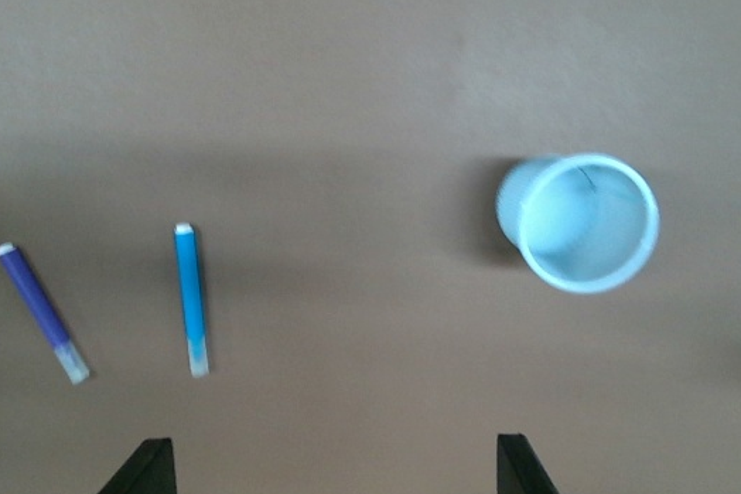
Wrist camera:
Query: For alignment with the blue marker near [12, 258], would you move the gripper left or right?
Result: Looks like left.
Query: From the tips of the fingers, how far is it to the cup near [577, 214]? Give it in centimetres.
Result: Looks like 34.3 centimetres.
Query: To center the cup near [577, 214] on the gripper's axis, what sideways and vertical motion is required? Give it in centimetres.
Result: Move 18.1 centimetres right and 5.2 centimetres up.
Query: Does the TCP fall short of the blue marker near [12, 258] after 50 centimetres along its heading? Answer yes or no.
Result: no
